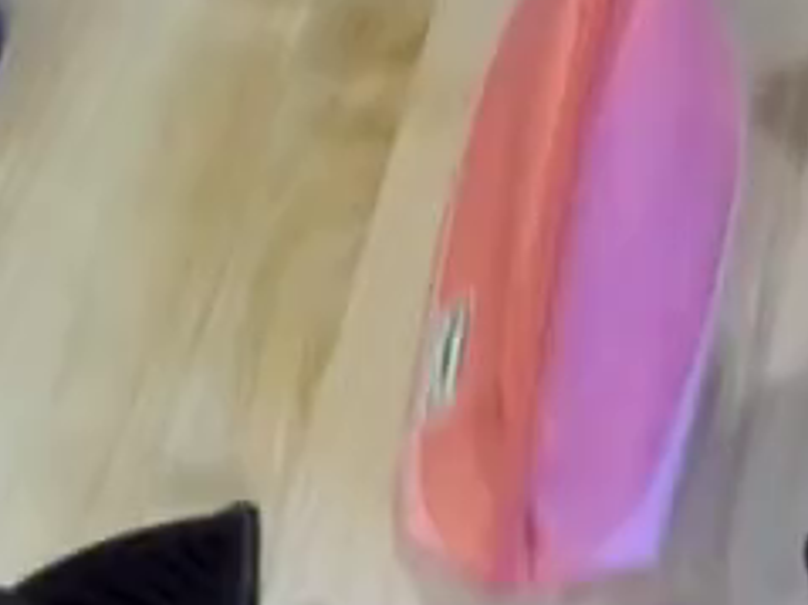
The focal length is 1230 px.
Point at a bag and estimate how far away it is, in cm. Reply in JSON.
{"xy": [576, 231], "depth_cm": 32.2}
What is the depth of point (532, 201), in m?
0.321
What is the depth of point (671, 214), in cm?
34.7
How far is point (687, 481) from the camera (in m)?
0.384
